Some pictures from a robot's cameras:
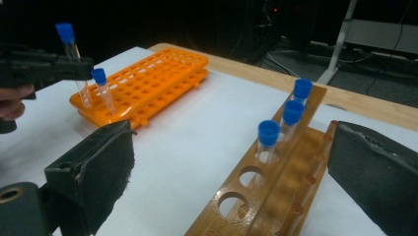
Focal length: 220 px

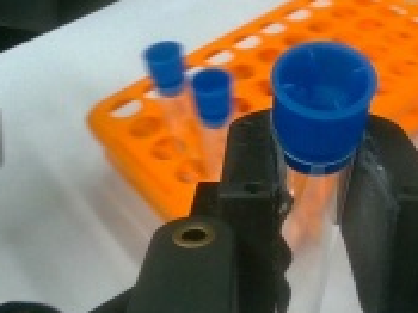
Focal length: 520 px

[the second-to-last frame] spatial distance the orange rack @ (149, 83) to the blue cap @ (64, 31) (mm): 159
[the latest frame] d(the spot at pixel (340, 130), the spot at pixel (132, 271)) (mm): 231
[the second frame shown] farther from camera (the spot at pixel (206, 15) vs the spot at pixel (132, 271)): spot at pixel (206, 15)
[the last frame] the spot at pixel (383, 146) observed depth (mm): 83
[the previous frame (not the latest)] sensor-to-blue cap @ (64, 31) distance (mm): 246
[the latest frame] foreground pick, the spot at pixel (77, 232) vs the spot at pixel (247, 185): spot at pixel (247, 185)
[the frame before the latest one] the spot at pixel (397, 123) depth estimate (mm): 353
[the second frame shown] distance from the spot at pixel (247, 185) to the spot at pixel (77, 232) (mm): 245
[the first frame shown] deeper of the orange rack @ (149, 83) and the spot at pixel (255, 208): orange rack @ (149, 83)
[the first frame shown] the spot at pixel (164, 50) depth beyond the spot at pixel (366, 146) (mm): 415
